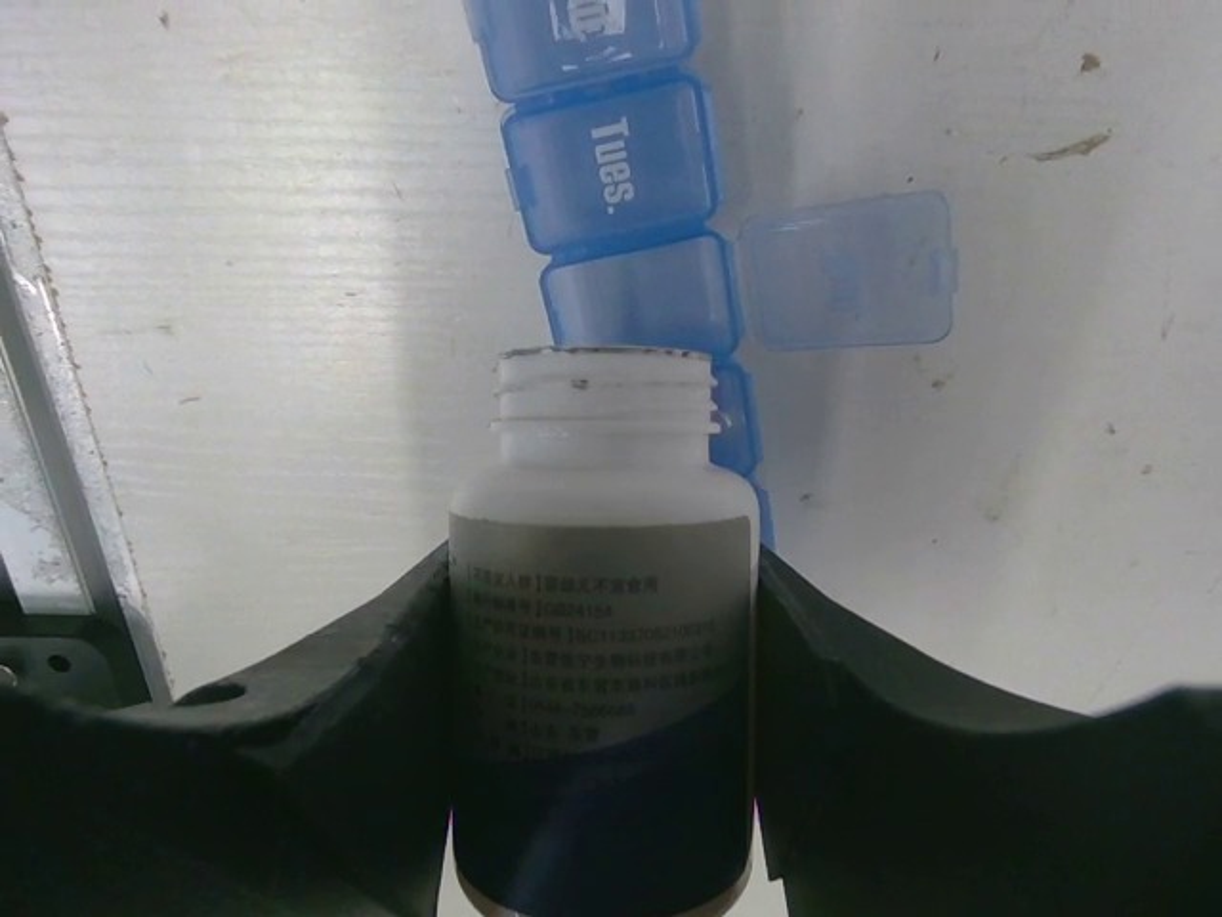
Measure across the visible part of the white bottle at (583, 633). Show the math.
Physical size ≈ 4.4 cm
Edges: (459, 633), (751, 633)
Apparent size = 751 - 459 = 292 px
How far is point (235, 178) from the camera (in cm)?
16.3
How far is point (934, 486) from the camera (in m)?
0.193
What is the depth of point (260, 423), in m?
0.187
